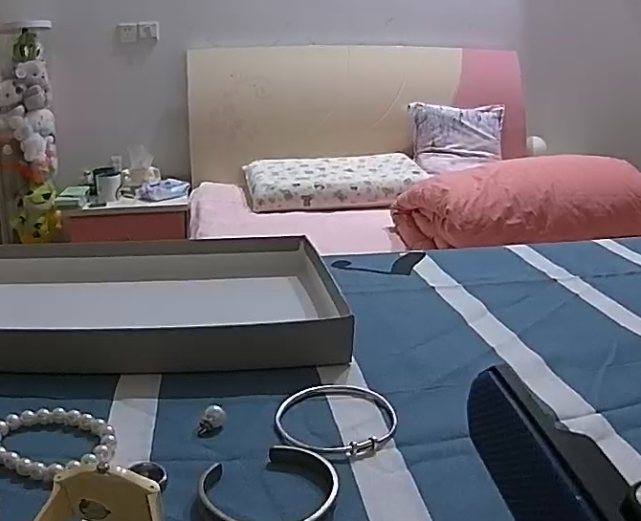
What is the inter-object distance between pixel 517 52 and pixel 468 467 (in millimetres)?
2580

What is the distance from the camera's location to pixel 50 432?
300 millimetres

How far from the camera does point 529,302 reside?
1.636 ft

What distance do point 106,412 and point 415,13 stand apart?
239.7cm

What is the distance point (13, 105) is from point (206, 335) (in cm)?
204.0

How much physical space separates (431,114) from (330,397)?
2145mm

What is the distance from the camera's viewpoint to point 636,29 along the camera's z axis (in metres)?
2.591

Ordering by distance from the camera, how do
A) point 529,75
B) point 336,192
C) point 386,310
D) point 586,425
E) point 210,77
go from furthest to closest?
point 529,75 > point 210,77 > point 336,192 > point 386,310 > point 586,425

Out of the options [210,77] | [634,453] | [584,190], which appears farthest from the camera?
[210,77]

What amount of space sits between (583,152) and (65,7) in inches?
97.14

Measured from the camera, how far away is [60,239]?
2124 mm

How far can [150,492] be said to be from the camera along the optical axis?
22.0cm

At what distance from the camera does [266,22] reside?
2.263 meters

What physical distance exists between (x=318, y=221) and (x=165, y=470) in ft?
5.355

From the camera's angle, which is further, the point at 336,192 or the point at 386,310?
the point at 336,192

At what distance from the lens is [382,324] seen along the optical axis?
462 mm

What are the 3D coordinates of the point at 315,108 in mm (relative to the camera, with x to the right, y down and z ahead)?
(-14, -610, 2332)

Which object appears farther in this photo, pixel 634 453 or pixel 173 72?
pixel 173 72

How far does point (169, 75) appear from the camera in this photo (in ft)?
7.381

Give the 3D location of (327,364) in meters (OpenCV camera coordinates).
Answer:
(0.006, 0.070, 0.394)

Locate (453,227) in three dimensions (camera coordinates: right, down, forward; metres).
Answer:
(0.304, -0.072, 1.319)

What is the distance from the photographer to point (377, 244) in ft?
5.464

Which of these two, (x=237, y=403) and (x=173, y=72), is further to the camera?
(x=173, y=72)
